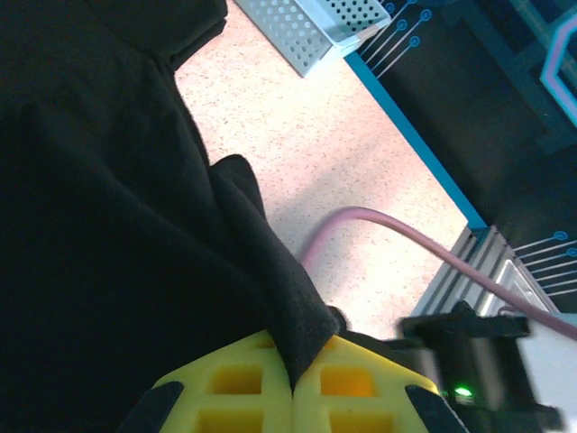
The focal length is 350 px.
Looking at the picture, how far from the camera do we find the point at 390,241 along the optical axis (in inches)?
20.38

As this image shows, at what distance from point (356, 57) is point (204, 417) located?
721 mm

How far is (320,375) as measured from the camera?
0.067 meters

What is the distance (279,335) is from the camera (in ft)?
0.262

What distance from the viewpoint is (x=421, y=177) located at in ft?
2.038

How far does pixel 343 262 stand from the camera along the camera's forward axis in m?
0.458

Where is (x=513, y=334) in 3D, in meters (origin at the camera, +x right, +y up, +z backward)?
(0.131, -0.069, -0.202)

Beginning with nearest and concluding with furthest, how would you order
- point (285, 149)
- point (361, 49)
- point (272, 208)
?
1. point (272, 208)
2. point (285, 149)
3. point (361, 49)

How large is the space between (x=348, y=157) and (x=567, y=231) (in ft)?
1.343

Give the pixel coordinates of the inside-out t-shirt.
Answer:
[99,234]

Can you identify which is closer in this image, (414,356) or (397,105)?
(414,356)

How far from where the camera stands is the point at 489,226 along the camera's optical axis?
0.680 m

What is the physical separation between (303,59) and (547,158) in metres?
0.428

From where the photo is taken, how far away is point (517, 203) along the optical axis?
630 millimetres

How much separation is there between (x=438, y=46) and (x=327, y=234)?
0.398m

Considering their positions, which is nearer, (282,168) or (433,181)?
(282,168)

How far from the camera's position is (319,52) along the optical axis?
511 mm

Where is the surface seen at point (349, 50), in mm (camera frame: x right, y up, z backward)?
(104, 284, -598)
